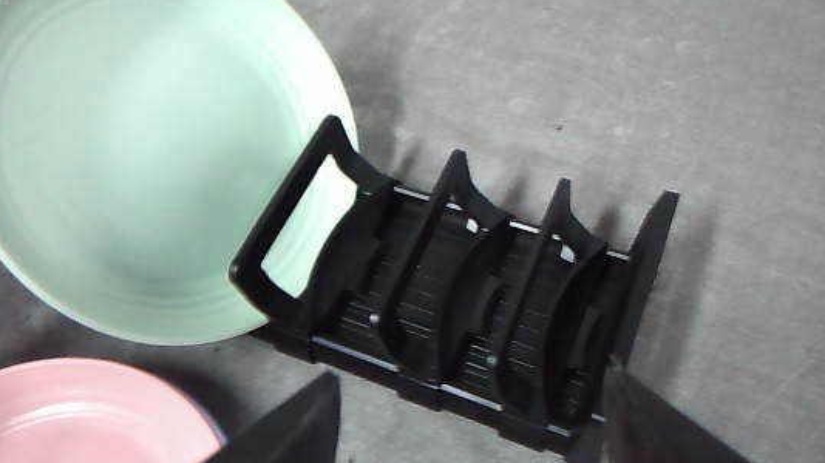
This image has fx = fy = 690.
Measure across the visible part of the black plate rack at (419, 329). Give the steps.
Real size ~ 18.3 cm
Edges: (260, 219), (635, 333)
Size in the image = sqrt((635 - 260)**2 + (333 - 219)**2) = 392 px
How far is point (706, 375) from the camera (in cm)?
35.8
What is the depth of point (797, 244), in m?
0.39
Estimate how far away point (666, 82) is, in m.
0.46
